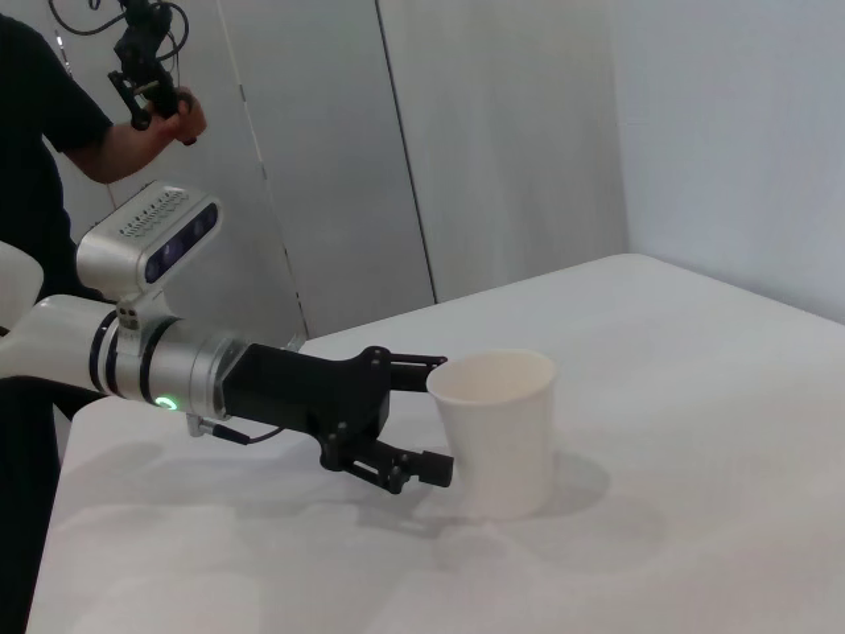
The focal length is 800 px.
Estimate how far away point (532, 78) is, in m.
1.299
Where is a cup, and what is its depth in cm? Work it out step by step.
Pixel: (515, 478)
Opposite edges: (491, 352), (491, 518)
Span in the image = 518 - 352 = 166 px
Physical span: about 9.8 cm
Distance from the camera = focal length * physical span / span in the image = 800 * 9.8 / 166 = 47.2 cm
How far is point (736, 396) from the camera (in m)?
0.562
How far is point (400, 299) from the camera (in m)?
2.218
